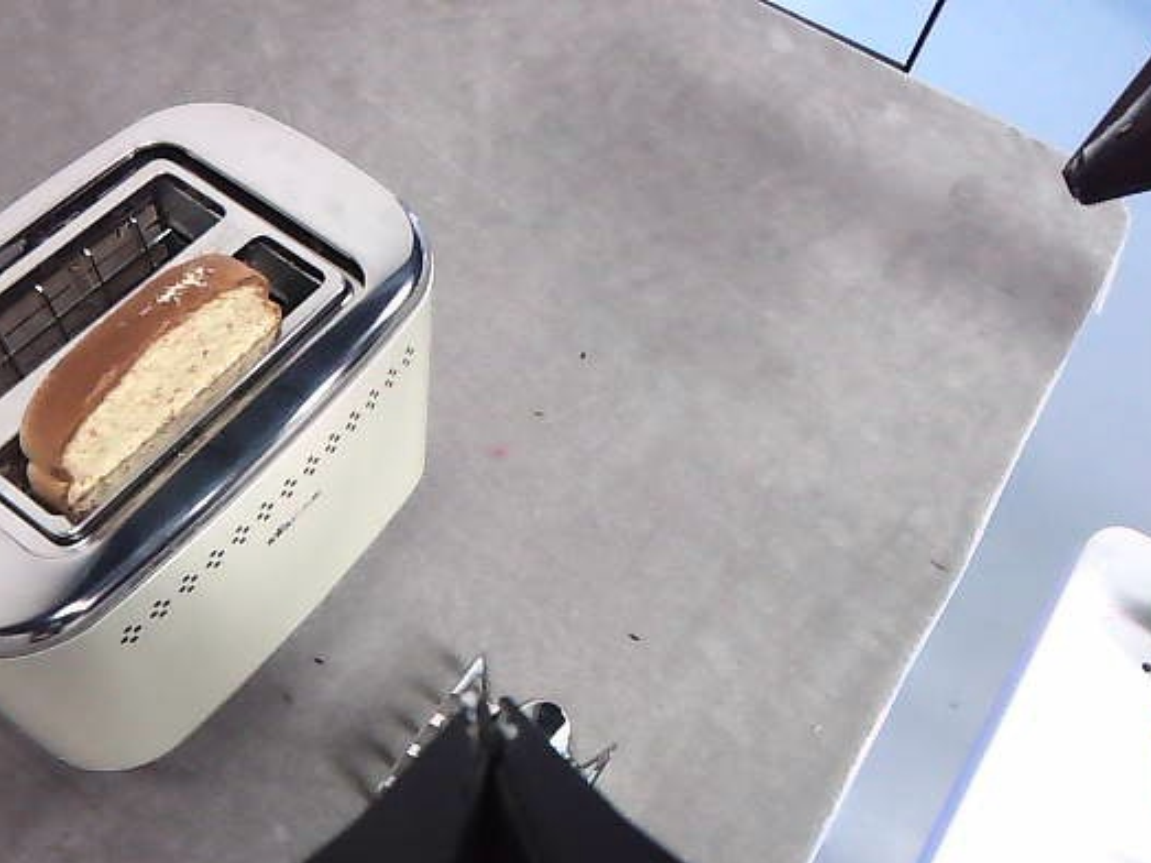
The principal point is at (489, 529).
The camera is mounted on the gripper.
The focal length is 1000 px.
Input: What would the coordinates of the bread be in the camera's reference frame (x right, y down, z forward), in cm?
Output: -10.0, -6.7, 33.6
Input: The camera defines the axes x right, y down, z forward. What's the position of the toaster relative to it in cm?
Output: -13.2, 3.3, 34.7
